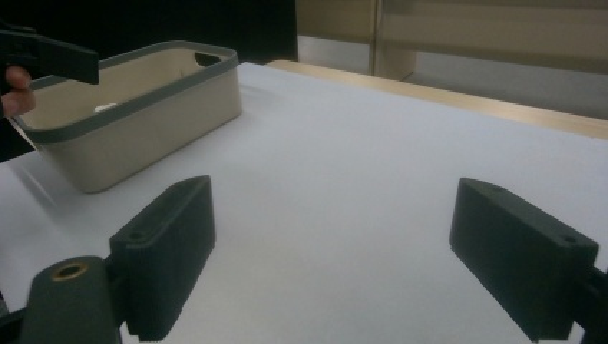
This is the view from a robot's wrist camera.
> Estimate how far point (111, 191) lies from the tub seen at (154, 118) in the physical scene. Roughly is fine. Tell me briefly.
Point (111, 191) lies at a distance from the tub seen at (154, 118) of about 10 cm.
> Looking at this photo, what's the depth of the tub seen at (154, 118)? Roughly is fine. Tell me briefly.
The tub seen at (154, 118) has a depth from the camera of 37 cm.
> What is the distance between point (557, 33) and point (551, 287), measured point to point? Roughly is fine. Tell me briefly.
A string stretched from point (557, 33) to point (551, 287) would measure 163 cm.
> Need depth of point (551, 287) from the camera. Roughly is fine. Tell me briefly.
The camera sees point (551, 287) at a depth of 6 cm.
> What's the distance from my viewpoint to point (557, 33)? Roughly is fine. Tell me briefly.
The distance between the lens and point (557, 33) is 124 cm.
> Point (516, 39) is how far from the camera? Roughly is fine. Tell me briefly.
Point (516, 39) is at a depth of 133 cm.
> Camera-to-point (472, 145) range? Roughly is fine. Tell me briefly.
The distance from the camera to point (472, 145) is 37 cm.
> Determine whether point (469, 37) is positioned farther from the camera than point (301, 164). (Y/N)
Y.
